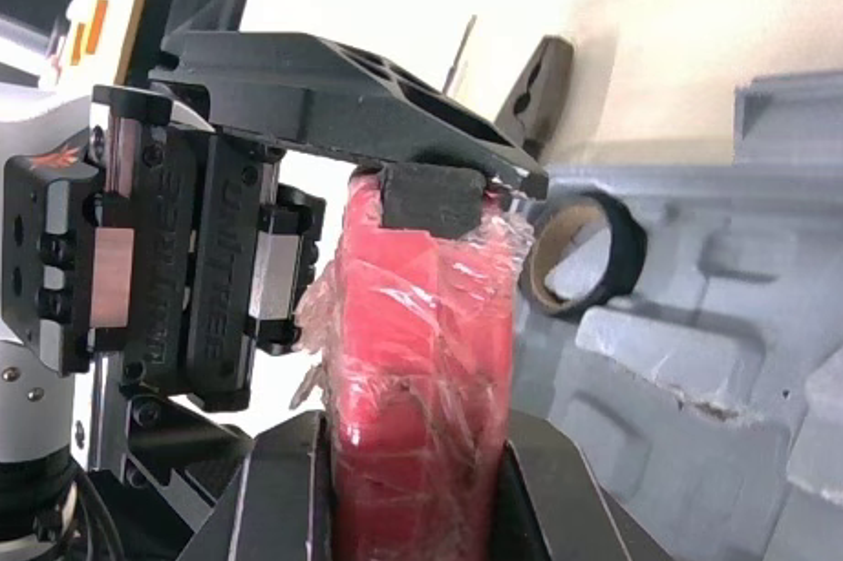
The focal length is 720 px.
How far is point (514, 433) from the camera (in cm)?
7.9
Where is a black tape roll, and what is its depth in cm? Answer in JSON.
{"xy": [560, 218], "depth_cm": 23.6}
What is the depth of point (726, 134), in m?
0.205
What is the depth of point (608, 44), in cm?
25.4
